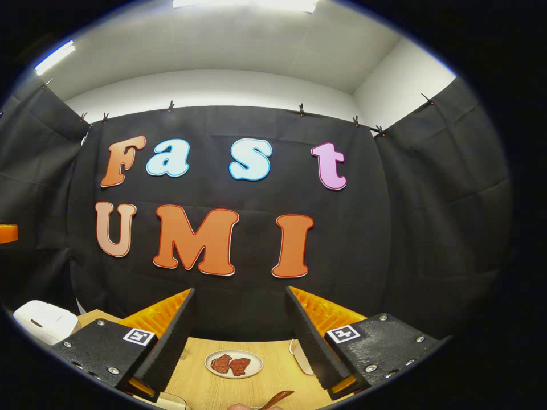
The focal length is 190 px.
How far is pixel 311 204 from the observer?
2.693ft

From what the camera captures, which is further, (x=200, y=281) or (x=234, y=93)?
(x=234, y=93)

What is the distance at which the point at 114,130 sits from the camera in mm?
704

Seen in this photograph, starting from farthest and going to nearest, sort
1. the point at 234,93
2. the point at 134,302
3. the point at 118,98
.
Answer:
the point at 234,93
the point at 118,98
the point at 134,302

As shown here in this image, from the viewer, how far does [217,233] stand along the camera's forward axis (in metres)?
0.723

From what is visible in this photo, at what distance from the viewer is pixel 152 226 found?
0.680 m

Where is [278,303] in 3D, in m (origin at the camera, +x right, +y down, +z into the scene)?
(0.041, 0.485, 0.699)

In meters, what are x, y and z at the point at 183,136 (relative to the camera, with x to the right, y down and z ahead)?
(-0.443, -0.408, 0.802)

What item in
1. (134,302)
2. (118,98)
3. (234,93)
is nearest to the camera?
(134,302)

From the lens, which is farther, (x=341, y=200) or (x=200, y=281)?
(x=341, y=200)

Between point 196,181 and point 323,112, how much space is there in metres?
1.492

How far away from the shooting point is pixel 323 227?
0.804m

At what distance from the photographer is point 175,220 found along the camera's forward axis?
701 millimetres

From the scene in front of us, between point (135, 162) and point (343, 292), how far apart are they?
127.1 centimetres

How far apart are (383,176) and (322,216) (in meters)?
0.521

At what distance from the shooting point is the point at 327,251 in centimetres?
78.2

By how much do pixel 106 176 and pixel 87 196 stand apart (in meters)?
0.173

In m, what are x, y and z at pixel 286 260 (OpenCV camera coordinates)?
(0.061, 0.265, 0.750)

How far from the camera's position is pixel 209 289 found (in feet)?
2.188

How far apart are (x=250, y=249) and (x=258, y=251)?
37mm

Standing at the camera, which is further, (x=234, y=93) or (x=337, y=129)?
(x=234, y=93)

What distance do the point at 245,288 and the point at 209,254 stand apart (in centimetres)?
22.2

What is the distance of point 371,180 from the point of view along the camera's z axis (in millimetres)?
915
